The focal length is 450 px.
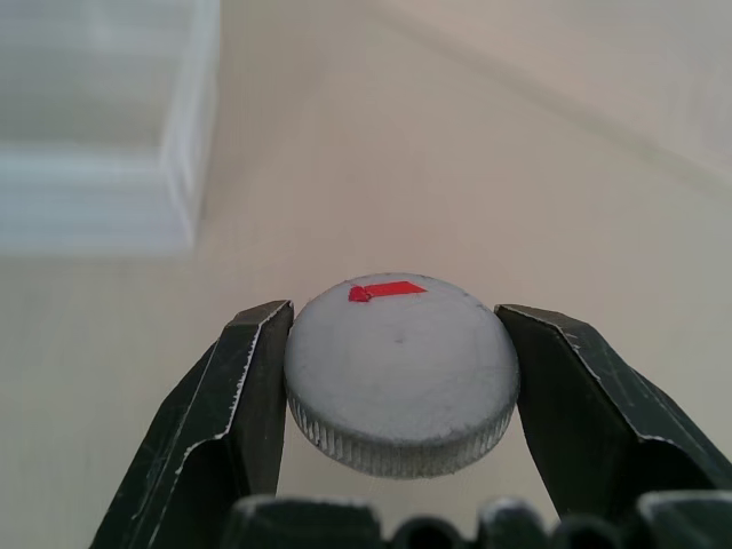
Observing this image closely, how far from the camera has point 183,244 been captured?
16.5 centimetres

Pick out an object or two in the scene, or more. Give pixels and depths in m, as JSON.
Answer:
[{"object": "lid", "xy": [400, 371], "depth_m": 0.080}]

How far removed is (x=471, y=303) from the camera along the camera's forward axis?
0.096 meters

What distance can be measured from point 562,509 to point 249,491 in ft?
0.164

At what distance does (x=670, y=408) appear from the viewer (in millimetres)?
62

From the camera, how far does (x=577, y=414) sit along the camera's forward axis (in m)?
0.068

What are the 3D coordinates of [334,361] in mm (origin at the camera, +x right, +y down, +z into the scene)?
(-5, 16, 82)

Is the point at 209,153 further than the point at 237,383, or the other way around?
the point at 209,153

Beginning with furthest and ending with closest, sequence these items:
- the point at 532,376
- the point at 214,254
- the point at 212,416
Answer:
the point at 214,254 > the point at 532,376 > the point at 212,416

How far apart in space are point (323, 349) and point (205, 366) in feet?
0.079

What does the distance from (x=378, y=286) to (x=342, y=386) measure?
0.028m

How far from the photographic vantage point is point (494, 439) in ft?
0.255

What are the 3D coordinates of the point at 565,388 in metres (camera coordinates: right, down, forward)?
(0.032, 0.018, 0.071)

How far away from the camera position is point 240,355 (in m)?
0.069

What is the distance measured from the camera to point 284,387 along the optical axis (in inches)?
3.41

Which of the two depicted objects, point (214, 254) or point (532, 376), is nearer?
point (532, 376)

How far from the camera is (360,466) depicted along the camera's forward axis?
7.4cm
